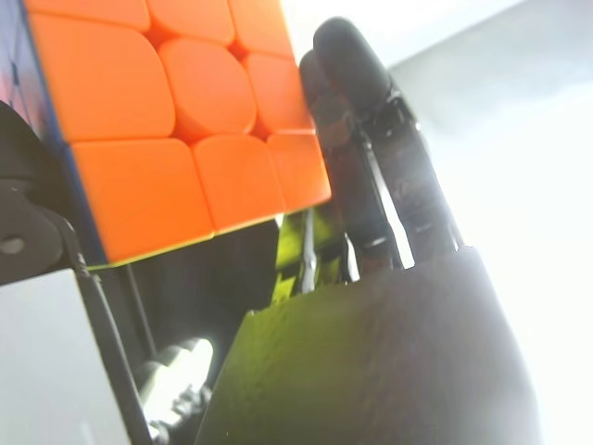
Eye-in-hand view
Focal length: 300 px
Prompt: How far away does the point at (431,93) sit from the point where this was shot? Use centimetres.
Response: 37.3 cm

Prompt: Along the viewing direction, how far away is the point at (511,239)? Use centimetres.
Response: 33.9 cm

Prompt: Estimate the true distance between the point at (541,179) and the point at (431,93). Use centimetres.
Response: 16.0 cm

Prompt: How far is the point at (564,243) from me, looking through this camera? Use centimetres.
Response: 31.5 cm

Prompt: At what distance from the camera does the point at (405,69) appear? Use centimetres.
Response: 38.7 cm

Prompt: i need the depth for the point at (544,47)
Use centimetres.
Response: 31.5 cm

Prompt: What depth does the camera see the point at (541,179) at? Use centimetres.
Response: 32.4 cm

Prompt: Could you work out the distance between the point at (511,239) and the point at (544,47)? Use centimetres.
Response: 20.5 cm

